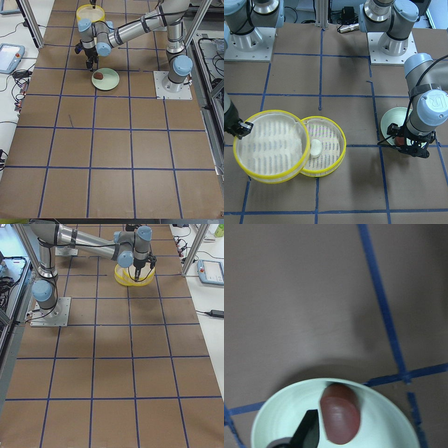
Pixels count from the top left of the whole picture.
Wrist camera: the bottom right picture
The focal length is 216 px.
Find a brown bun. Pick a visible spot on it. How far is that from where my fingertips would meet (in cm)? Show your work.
Where the fingertips would meet: pixel (383, 414), depth: about 16.0 cm
Brown bun: pixel (340, 413), depth: about 21.5 cm
Forward = object depth - fingertip depth = 21.5 - 16.0 = 5.5 cm
Right of the fingertips: about -3.9 cm
Down from the fingertips: about 1.9 cm
Straight-line distance = sqrt(forward^2 + right^2 + down^2) = sqrt(5.5^2 + (-3.9)^2 + 1.9^2) = 7.0 cm
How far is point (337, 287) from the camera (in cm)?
21.8
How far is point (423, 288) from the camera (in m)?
0.210
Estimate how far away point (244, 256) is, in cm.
21.8
